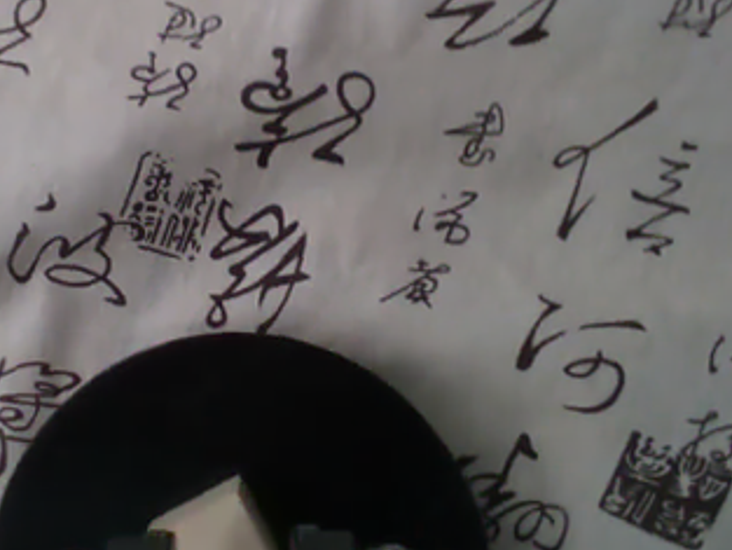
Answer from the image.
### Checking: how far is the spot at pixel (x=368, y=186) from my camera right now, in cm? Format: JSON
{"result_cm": 33.2}

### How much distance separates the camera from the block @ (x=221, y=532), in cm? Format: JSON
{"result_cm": 28.3}

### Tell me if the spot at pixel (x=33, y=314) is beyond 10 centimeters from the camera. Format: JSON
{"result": true}

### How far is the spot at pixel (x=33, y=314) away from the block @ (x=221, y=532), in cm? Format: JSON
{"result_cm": 9.6}

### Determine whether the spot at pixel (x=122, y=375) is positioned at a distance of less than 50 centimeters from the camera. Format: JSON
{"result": true}

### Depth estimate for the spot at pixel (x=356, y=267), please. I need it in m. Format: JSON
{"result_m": 0.331}

